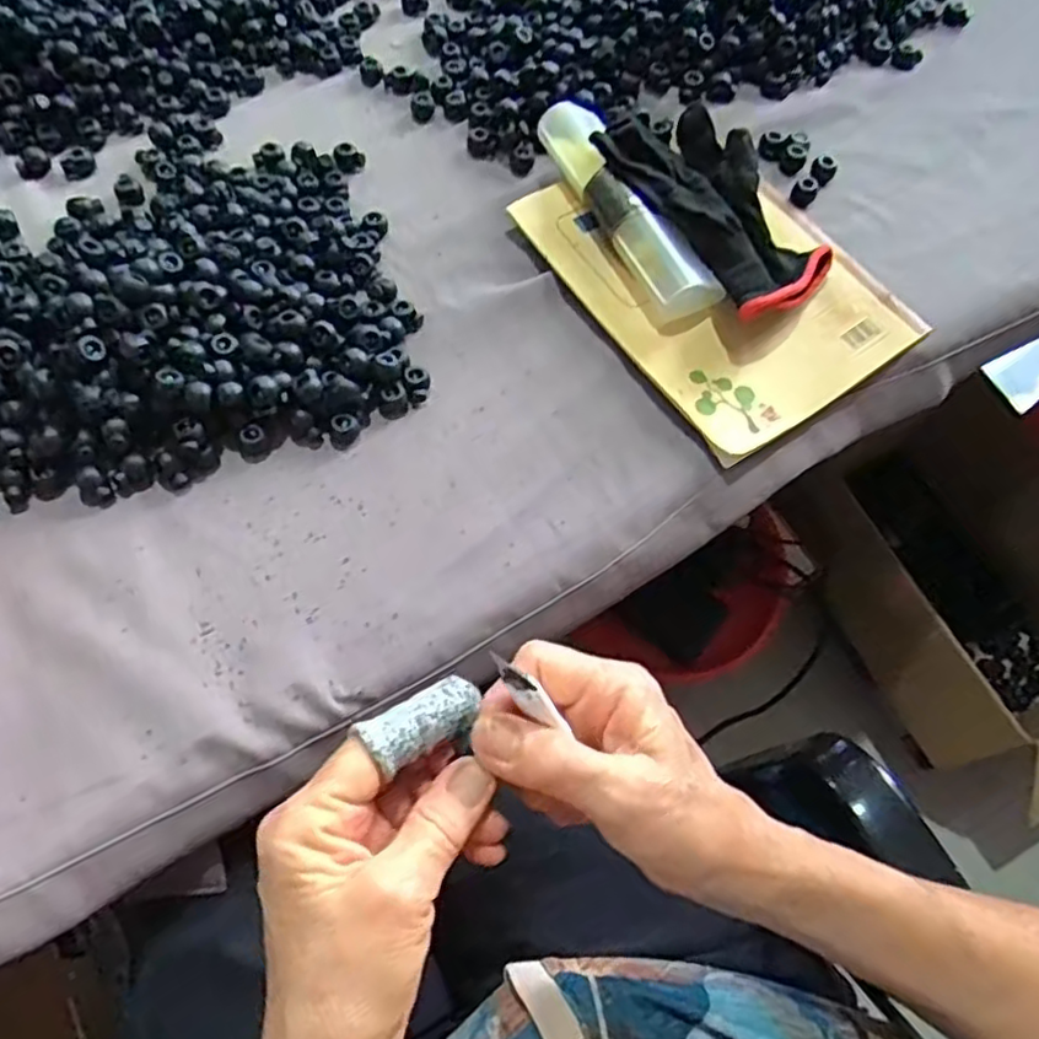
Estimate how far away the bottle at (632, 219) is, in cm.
44.7
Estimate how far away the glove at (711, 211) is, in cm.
44.1
